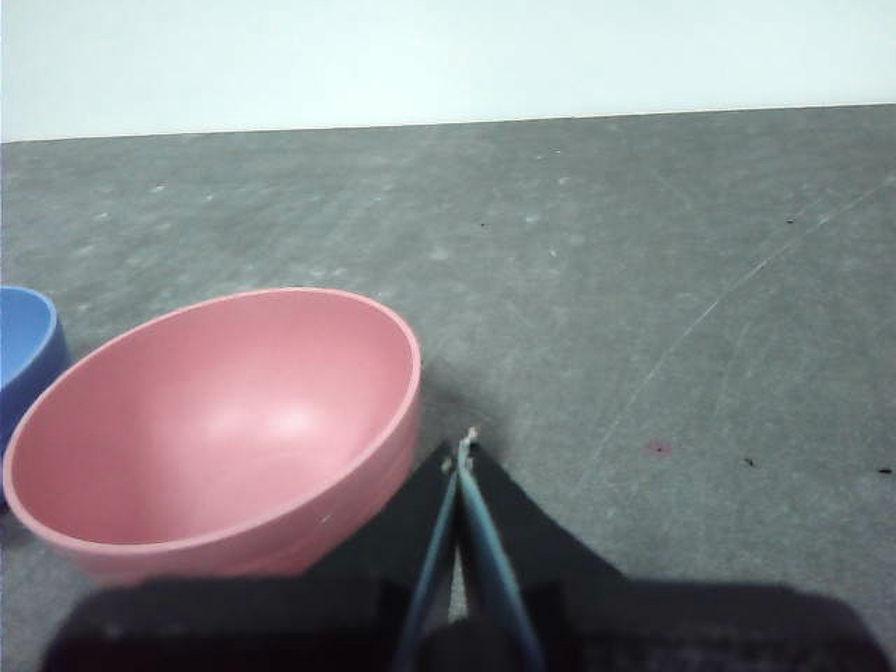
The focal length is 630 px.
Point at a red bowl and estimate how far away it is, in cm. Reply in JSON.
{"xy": [231, 434], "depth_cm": 30.1}
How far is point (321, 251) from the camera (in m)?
0.501
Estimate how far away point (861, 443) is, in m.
0.278
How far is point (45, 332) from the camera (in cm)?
32.1
